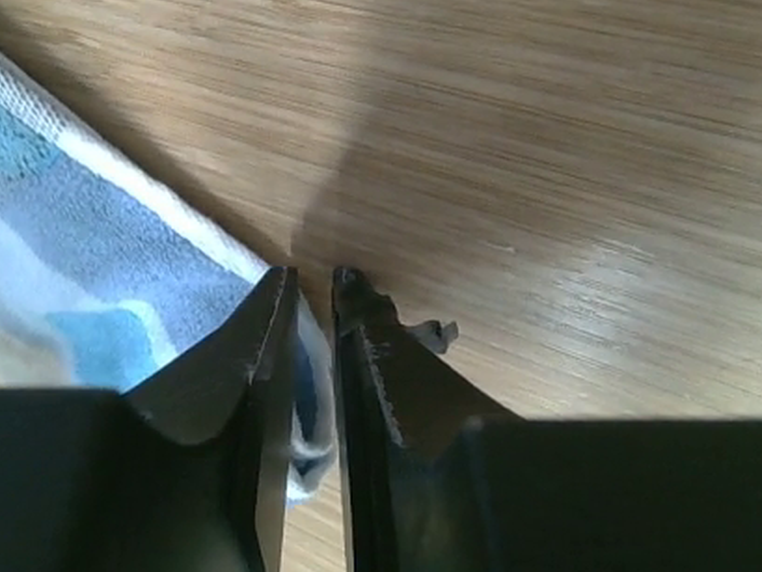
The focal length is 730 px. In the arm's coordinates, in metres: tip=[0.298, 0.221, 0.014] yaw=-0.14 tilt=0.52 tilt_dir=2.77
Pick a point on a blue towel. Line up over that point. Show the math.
Blue towel: pixel (2, 220)
Going straight down, the gripper lands at: (322, 267)
Offset right in the picture ~ -0.084 m
Offset up in the picture ~ -0.016 m (measured in the arm's xy plane; from this camera angle, the point appears above the landing spot)
Picture right, in the arm's axes = (cos(yaw), sin(yaw)) = (cos(-0.14), sin(-0.14)) = (0.990, -0.140)
Picture up, in the arm's axes = (-sin(yaw), cos(yaw)) = (0.140, 0.990)
Move = offset right * picture right + offset up * picture up = -0.084 * (0.990, -0.140) + (-0.016) * (0.140, 0.990) = (-0.085, -0.004) m
Target = tip + move = (0.298, 0.221) + (-0.085, -0.004) = (0.213, 0.217) m
Distance to move = sqrt((-0.085)**2 + (-0.004)**2) = 0.085 m
Lined up to begin with (within 0.02 m)? 0.085 >= 0.02, so no
